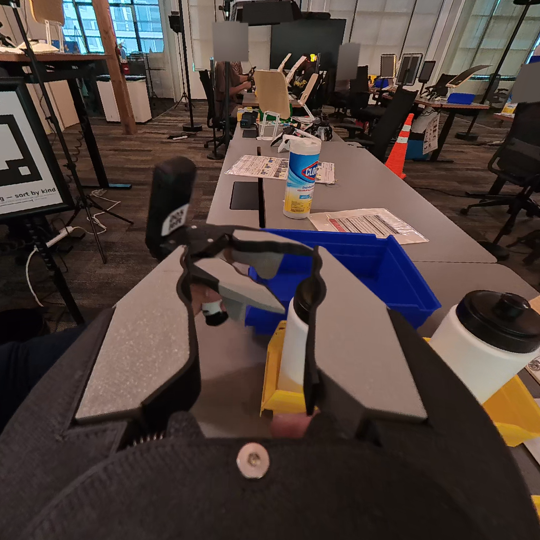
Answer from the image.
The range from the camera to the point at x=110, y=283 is 1.7 m.
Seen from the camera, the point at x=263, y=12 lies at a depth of 1.2 m.
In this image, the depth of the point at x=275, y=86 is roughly 1.6 m.
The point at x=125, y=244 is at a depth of 2.0 m.
